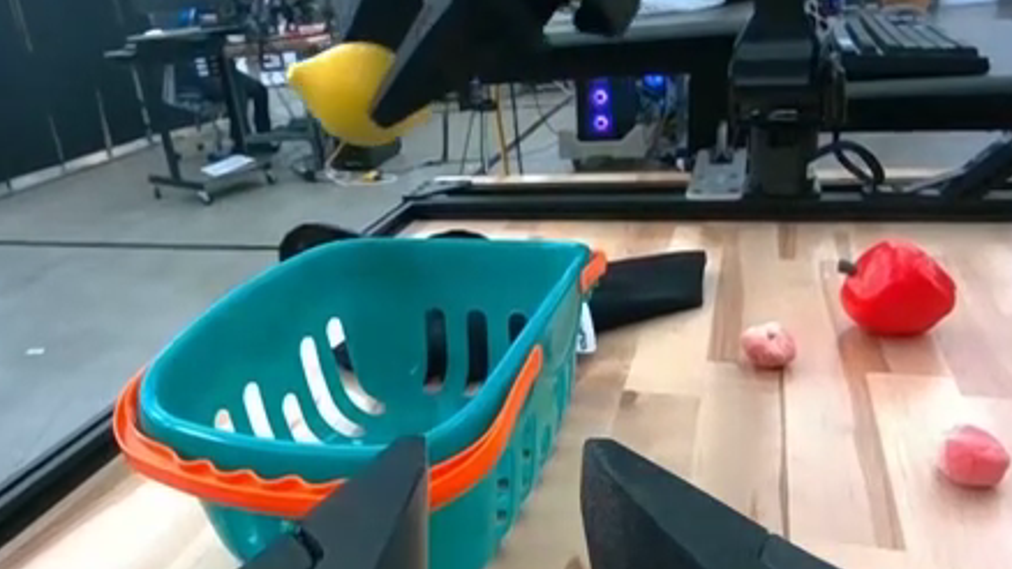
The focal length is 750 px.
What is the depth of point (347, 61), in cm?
30.8
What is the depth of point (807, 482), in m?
0.352
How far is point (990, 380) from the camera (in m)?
0.417
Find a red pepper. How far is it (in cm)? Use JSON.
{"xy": [897, 285], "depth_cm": 45.3}
